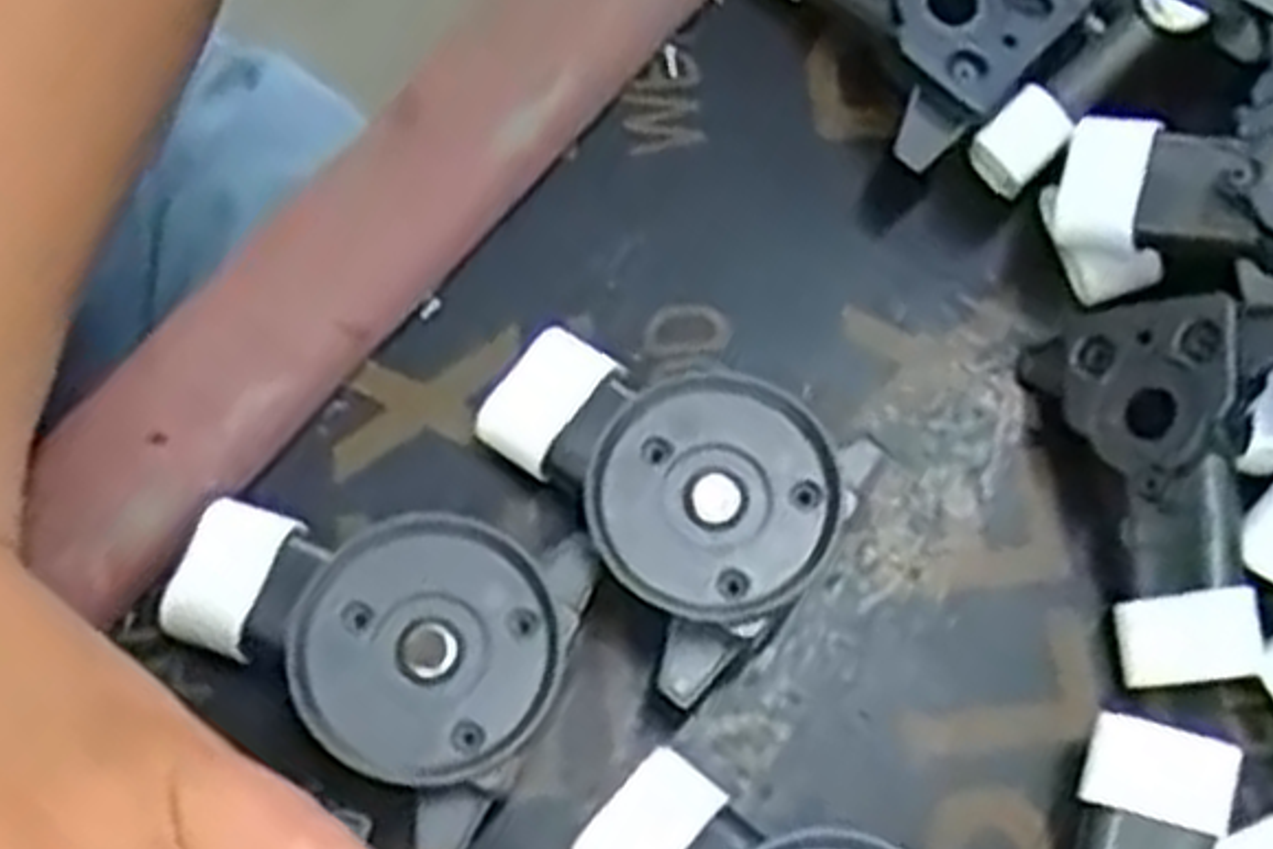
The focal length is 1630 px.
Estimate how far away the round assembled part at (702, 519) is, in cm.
28.9
